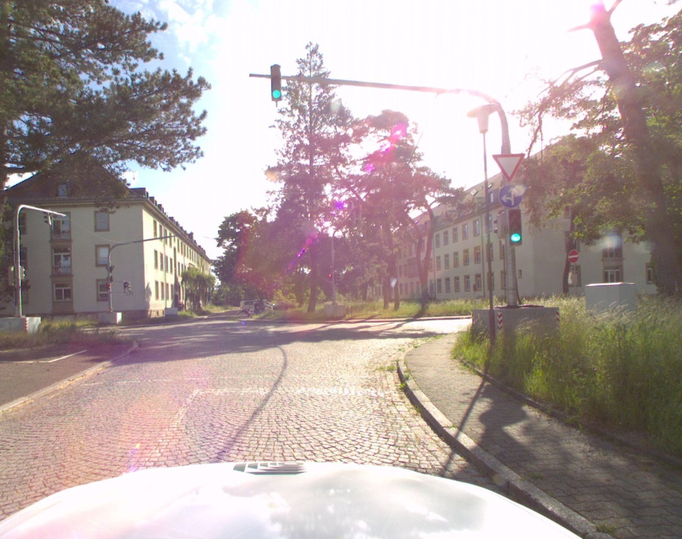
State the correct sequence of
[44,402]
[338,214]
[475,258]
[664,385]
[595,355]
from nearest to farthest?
[664,385] < [595,355] < [44,402] < [338,214] < [475,258]

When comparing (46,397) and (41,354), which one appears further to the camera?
(41,354)

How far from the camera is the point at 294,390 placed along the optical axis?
7.36 meters

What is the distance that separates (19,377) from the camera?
8.39 m

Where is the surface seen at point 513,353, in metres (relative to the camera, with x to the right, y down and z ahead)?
(2.89, 1.46, 8.05)

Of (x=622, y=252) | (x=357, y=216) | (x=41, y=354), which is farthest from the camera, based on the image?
(x=622, y=252)

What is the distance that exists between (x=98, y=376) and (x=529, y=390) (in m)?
8.44

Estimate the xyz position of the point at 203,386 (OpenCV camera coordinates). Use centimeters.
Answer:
(-253, 211, 751)

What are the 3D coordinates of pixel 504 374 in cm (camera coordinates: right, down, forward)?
(250, 166, 732)

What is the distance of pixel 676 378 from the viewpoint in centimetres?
522

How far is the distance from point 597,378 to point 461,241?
6034cm

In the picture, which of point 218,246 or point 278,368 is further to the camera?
point 218,246

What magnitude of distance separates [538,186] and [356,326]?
12.0 meters

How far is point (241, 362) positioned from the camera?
1035 cm

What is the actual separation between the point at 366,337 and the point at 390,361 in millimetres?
6803

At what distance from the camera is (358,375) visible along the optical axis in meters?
8.90

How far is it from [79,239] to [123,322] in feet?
44.7

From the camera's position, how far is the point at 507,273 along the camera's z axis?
54.9 metres

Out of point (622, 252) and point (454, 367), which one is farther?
point (622, 252)

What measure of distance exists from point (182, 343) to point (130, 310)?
93.9ft

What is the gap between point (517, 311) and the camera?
1103 cm

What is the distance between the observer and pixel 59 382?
8135 millimetres

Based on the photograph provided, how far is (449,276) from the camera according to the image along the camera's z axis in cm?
6824
